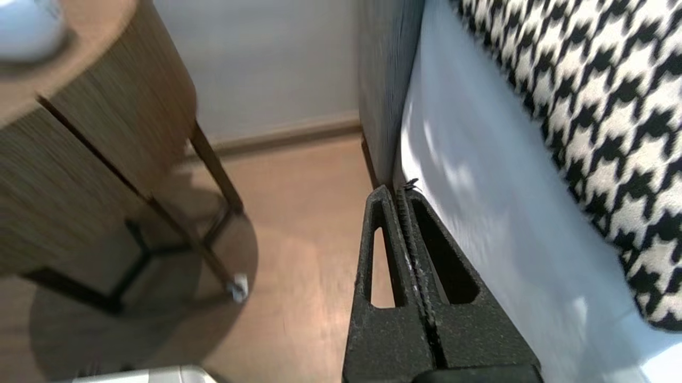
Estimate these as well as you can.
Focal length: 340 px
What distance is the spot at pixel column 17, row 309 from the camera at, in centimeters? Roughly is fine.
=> Around 82 cm
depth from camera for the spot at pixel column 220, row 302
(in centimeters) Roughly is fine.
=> Around 80 cm
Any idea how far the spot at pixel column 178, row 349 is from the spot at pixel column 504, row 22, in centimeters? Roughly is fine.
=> Around 84 cm
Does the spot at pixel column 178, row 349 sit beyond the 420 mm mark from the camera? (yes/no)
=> Yes
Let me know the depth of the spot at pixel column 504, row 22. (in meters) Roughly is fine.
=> Around 0.20 m
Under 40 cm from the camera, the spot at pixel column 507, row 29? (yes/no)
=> Yes
